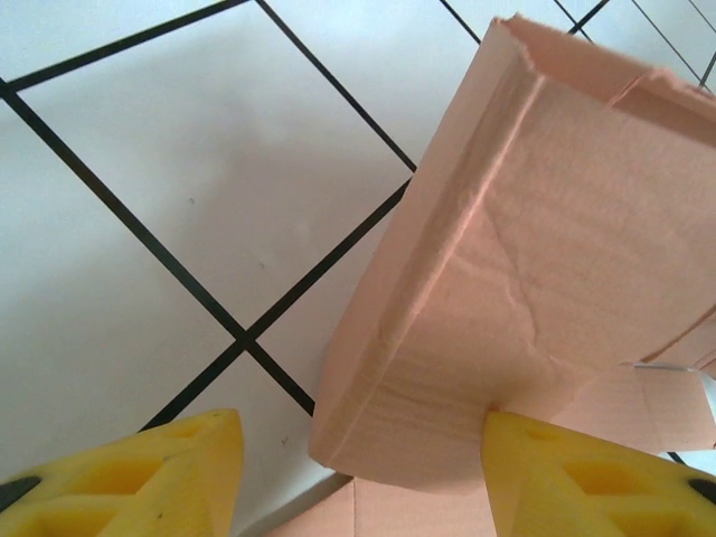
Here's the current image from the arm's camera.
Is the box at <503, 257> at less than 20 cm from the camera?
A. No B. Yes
B.
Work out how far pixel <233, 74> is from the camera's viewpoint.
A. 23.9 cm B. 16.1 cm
B.
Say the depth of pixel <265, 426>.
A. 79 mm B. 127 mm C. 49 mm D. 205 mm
B.
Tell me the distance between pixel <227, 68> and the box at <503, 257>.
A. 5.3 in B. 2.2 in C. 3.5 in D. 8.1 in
A.
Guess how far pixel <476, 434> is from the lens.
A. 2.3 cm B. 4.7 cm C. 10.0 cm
C.
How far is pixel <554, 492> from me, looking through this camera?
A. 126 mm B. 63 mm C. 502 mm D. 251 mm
B.
